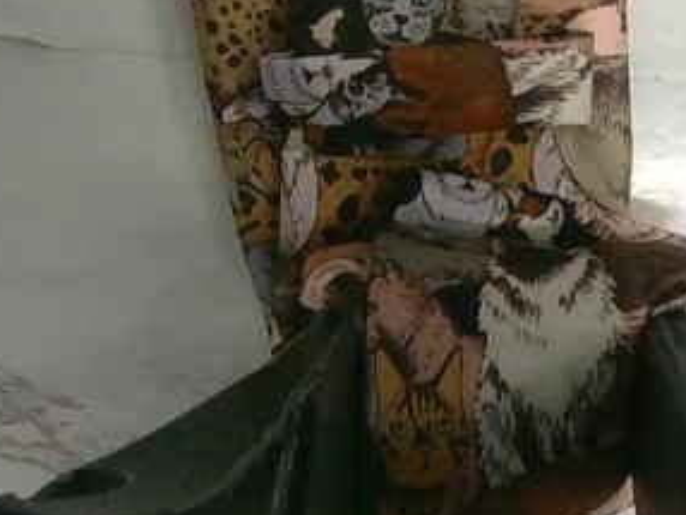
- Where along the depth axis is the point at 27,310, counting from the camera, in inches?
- Roughly 6.3 in.
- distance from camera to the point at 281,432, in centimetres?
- Roughly 8.6 cm.
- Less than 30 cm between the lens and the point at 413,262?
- Yes.
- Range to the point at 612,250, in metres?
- Roughly 0.122 m.
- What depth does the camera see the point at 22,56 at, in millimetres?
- Roughly 145 mm.
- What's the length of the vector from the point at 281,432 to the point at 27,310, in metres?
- Roughly 0.087 m.
